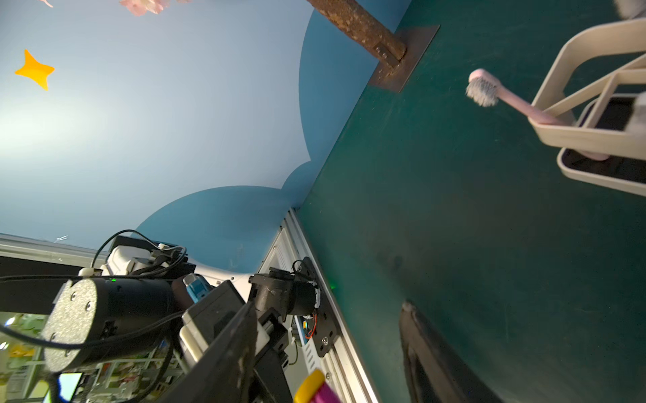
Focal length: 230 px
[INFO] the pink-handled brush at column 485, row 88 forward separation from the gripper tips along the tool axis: 0.103 meters
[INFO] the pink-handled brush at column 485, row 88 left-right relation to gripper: right
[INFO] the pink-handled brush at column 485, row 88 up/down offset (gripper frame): up 0.076 meters
